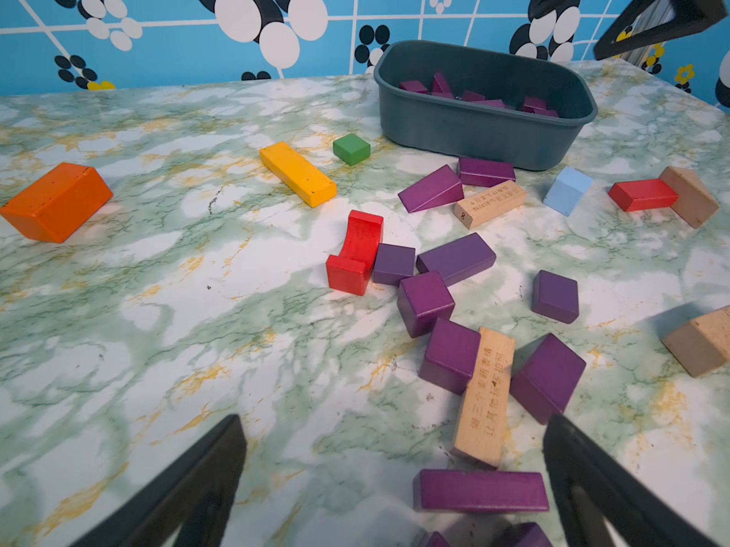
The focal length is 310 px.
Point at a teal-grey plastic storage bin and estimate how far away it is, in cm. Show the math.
Pixel: (470, 137)
Opposite edges: (378, 87), (585, 123)
Size in the image = √((585 - 378)² + (123 - 87)²) = 210 px
Real size ≈ 21.0 cm
Distance from the camera = focal length · real size / size in the image = 310 · 21.0 / 210 = 31.0 cm
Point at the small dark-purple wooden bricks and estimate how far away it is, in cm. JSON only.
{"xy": [480, 489], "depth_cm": 14.5}
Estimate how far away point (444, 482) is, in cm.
14.6
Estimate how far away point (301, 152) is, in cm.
35.0
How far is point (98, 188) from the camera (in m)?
0.267
